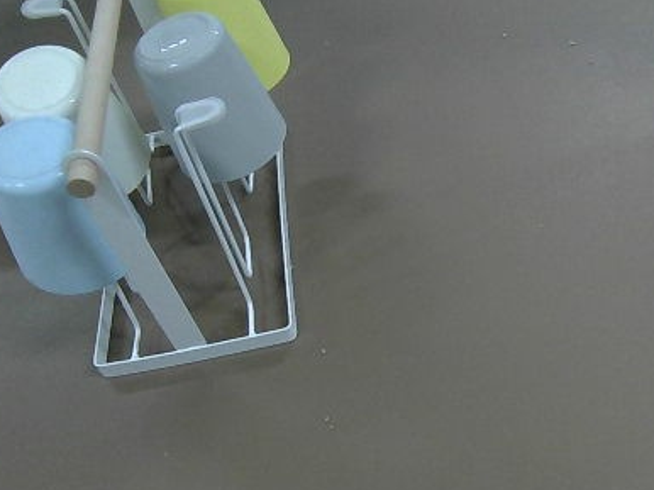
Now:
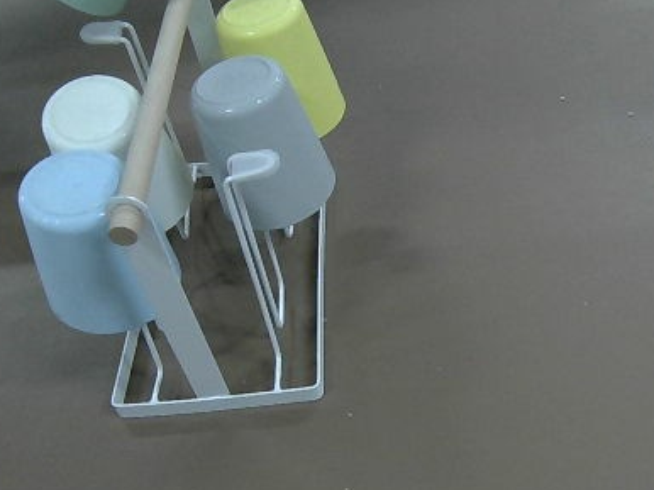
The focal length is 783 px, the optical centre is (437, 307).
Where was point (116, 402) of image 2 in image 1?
[98, 363]
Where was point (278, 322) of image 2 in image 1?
[247, 272]
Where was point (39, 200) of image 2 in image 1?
out of view
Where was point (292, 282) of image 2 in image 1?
[258, 235]
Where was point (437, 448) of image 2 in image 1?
[410, 372]
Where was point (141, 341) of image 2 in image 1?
[117, 305]
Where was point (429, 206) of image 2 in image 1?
[383, 149]
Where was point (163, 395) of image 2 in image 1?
[143, 352]
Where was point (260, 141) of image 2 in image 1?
[205, 91]
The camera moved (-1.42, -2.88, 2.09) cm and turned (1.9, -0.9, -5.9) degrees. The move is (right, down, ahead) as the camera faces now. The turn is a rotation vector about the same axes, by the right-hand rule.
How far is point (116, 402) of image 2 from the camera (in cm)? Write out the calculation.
Same point in image 1: (98, 363)
Lens distortion: small
Corrected for the turn = (98, 363) rotated by (-1.9, 0.9, 5.9) degrees = (107, 354)
Shift in y = 354 - 402 = -48 px
Pixels from centre = 354 - 307 = 47 px
Depth = (focal length * move down - pixels from centre * move ahead) / shift = (783 * (-2.88) - 47 * 2.09) / (-48) = (-2255.04 - 98.23) / (-48) = -2353.27 / (-48) = 49.0 cm
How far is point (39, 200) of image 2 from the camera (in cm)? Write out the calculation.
Same point in image 1: out of view, so can't triangulate
Estimated depth ≈ 39.1 cm
